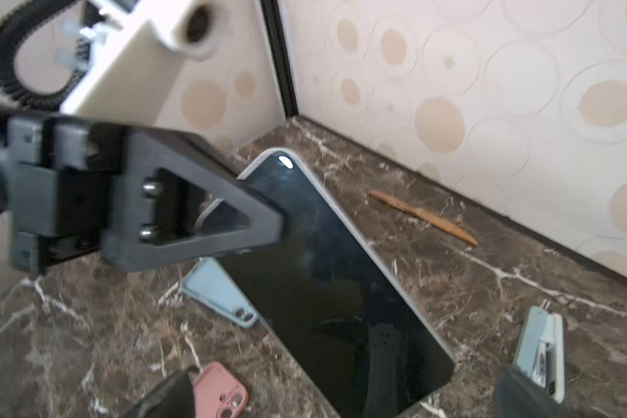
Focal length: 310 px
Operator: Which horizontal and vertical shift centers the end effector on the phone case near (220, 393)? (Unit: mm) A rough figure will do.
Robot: Left: 155 mm, down: 286 mm
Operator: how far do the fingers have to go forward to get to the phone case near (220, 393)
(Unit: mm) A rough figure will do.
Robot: 192 mm
